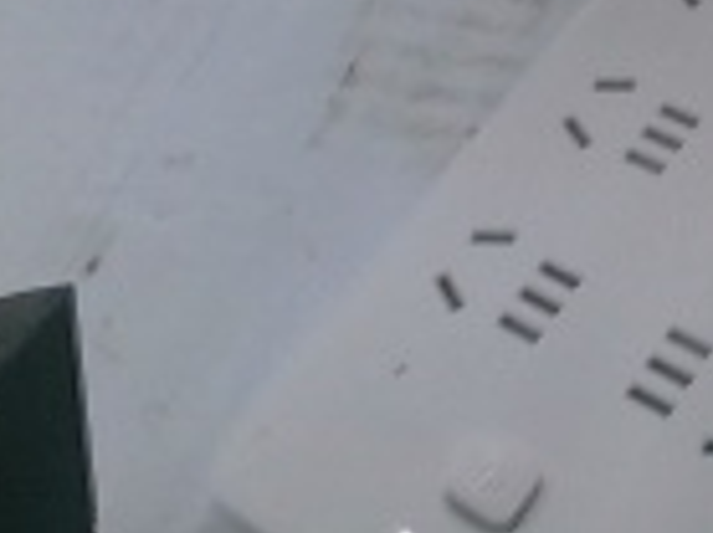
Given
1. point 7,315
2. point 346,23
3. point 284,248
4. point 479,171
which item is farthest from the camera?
point 346,23

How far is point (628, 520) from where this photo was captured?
6.66 inches

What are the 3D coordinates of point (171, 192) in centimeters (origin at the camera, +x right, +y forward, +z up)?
(-4.2, 25.6, 1.7)

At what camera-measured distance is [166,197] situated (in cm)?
25.6

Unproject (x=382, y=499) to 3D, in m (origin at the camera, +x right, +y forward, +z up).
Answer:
(0.004, 0.176, -0.037)

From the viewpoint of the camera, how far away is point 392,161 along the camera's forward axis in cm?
25.2

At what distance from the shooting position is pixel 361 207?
0.25 meters

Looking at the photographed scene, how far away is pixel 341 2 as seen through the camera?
0.925ft

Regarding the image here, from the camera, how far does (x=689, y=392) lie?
7.07 inches

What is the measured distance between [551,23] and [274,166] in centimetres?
7.5

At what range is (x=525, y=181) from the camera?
0.680 feet

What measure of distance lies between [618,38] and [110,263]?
118 mm

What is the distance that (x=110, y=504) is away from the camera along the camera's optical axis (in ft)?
0.71

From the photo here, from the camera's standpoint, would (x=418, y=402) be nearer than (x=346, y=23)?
Yes

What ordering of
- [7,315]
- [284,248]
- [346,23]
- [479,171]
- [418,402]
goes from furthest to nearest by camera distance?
[346,23], [284,248], [479,171], [418,402], [7,315]

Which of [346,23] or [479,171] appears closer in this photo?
[479,171]

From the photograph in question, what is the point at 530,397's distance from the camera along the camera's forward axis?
18.3cm

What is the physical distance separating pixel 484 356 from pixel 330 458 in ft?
0.10

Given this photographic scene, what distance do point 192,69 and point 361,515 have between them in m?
0.14

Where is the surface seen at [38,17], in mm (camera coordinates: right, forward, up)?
(-82, 295, 64)

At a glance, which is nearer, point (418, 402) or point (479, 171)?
point (418, 402)

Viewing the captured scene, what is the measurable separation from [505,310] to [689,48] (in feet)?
0.23
